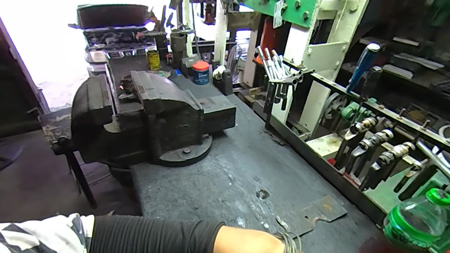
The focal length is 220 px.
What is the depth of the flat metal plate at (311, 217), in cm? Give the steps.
Edge pixels: (283, 227), (341, 204)
Actual span: about 18.3 cm
Span in pixels = sqrt((341 - 283)^2 + (227 - 204)^2) = 62 px
Distance from the camera = focal length * actual span / span in pixels = 220 * 18.3 / 62 = 64.9 cm
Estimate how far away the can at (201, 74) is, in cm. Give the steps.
Edge pixels: (200, 60), (200, 85)
Actual span: about 14.6 cm
Span in pixels = 85 - 60 = 25 px
Distance from the camera = focal length * actual span / span in pixels = 220 * 14.6 / 25 = 128.5 cm
